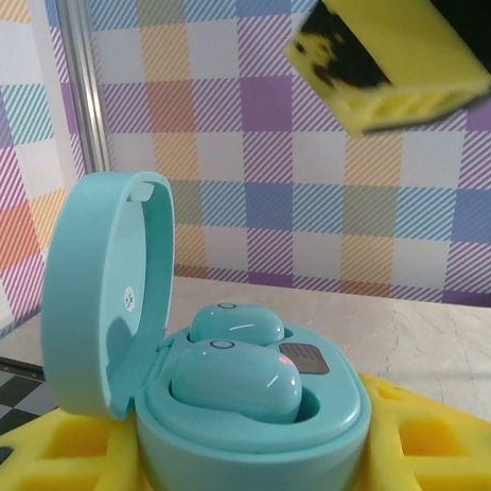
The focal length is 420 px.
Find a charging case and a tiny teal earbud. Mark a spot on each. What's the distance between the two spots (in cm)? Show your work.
Charging case: at (321, 451), depth ≈ 5.3 cm
Tiny teal earbud: at (246, 379), depth ≈ 5.9 cm
Offset across the image ≈ 1.2 cm
Depth offset = 5.9 - 5.3 = 0.6 cm
Distance = sqrt(offset across the image^2 + depth offset^2) = sqrt(1.2^2 + 0.6^2) = 1.3 cm
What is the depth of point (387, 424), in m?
0.07
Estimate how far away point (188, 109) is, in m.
0.74
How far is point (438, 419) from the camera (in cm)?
6.8
